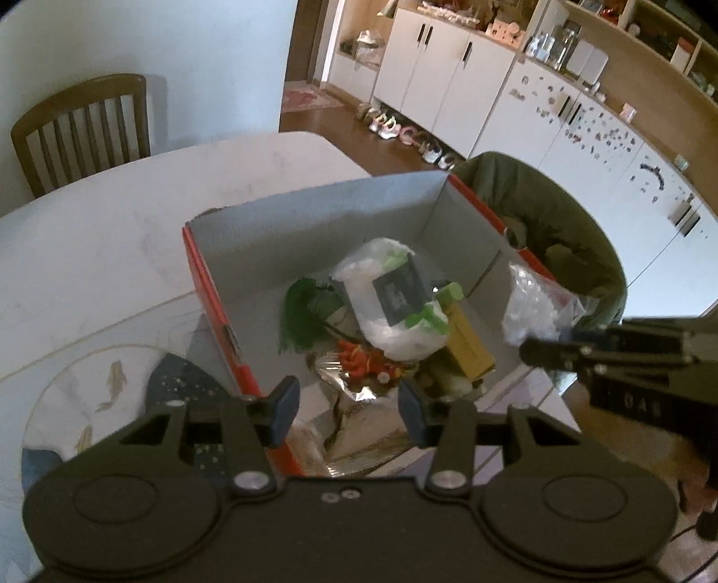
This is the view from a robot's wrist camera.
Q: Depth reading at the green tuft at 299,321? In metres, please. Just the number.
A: 0.300
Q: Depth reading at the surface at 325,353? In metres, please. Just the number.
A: 0.261
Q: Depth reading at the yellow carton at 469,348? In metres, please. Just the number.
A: 0.286
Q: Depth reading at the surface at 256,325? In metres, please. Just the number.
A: 0.302
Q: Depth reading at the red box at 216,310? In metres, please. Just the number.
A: 0.188
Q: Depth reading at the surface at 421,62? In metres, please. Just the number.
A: 1.748
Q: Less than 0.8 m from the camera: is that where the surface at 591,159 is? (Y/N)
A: N
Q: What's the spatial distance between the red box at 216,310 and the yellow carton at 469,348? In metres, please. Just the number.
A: 0.213
